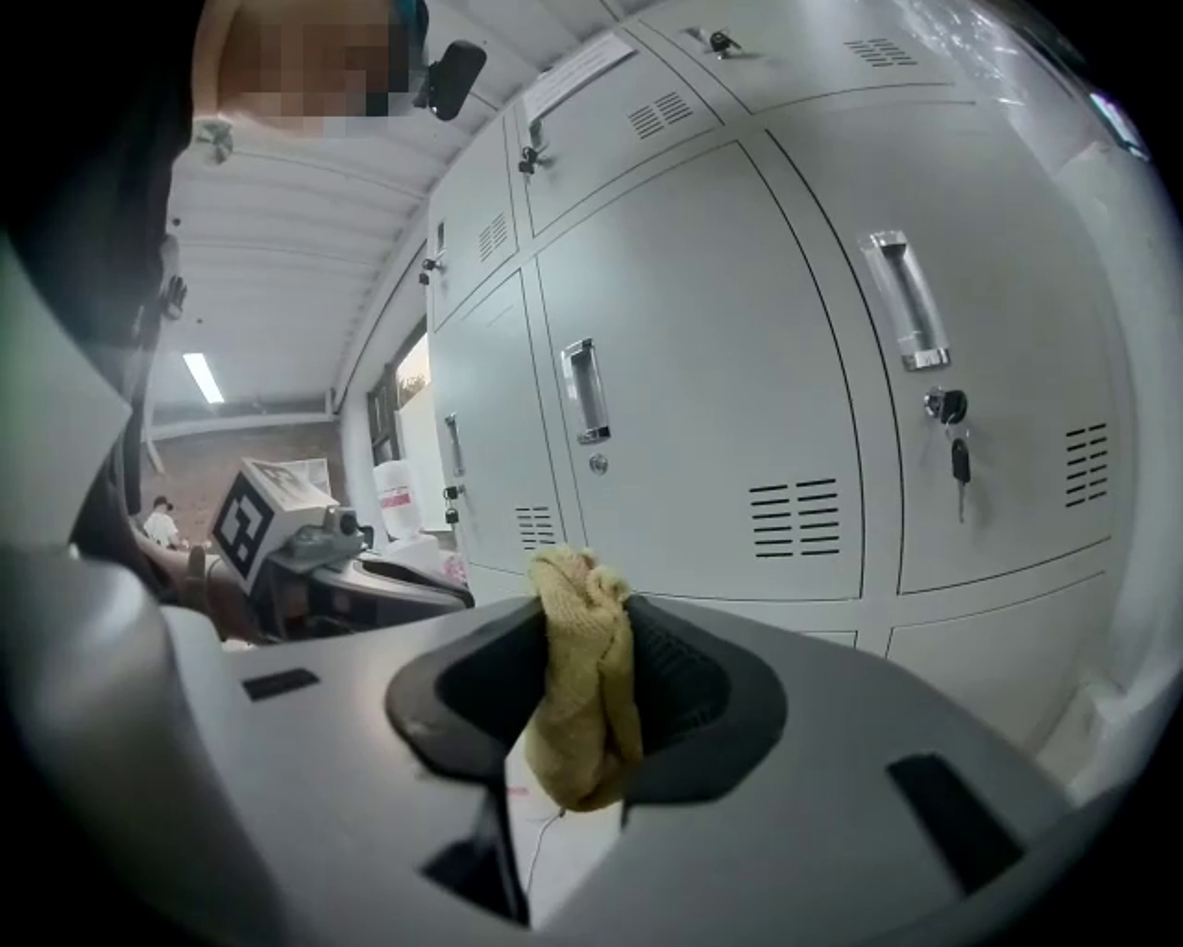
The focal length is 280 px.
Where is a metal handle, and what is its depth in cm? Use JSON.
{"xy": [581, 370], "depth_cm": 28.9}
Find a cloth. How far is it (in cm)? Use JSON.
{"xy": [585, 725], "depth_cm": 8.5}
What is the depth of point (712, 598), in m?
0.235
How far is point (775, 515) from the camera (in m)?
0.197
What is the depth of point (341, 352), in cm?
241.9
